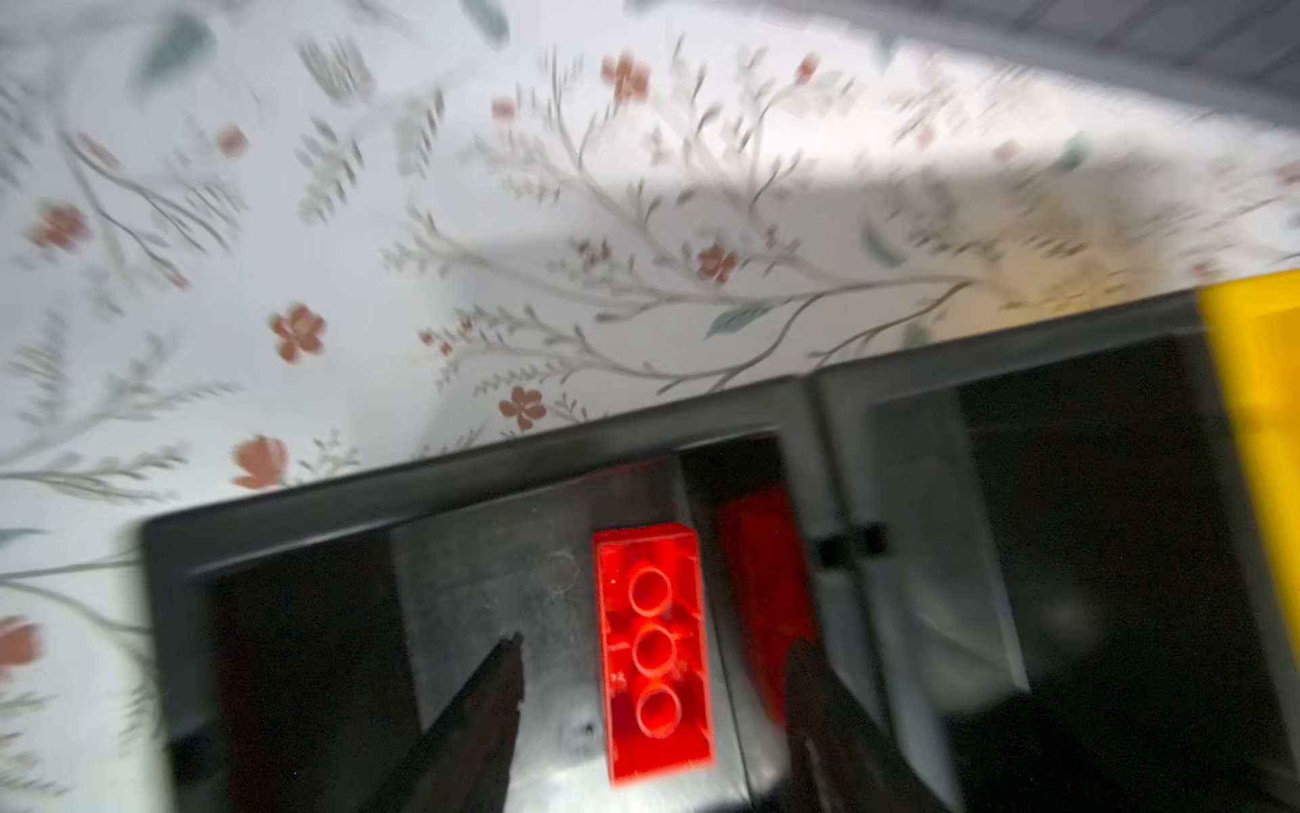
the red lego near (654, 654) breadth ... 3.1 cm
